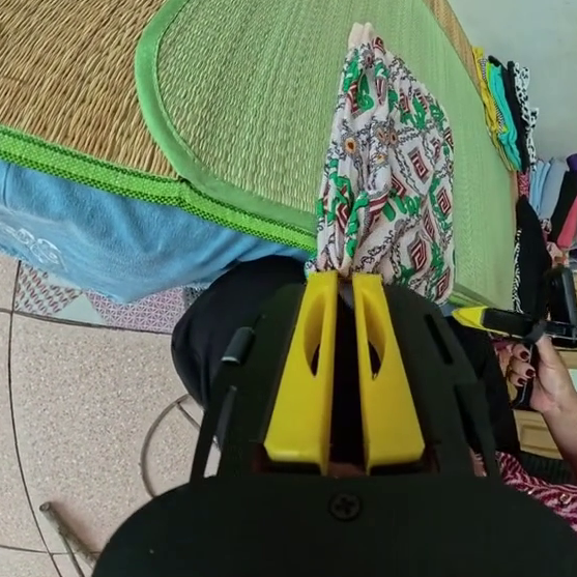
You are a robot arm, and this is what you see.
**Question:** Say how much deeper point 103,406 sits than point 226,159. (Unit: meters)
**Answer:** 0.474 m

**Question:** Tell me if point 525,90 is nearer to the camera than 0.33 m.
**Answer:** no

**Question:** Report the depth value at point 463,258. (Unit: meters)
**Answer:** 0.550 m

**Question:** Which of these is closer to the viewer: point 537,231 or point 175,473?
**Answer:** point 175,473

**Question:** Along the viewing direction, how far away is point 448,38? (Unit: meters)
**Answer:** 0.622 m

